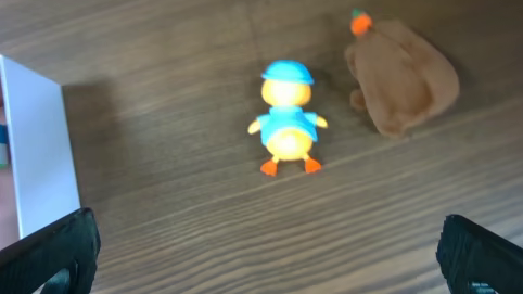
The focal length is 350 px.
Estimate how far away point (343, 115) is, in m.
0.389
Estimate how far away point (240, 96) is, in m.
0.403
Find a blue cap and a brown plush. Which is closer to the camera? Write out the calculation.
Blue cap: pixel (285, 71), depth ~ 35.7 cm
Brown plush: pixel (404, 73), depth ~ 31.5 cm
Compare the depths: 31.5 < 35.7
Closer to the camera: brown plush
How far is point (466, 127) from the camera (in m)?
0.378
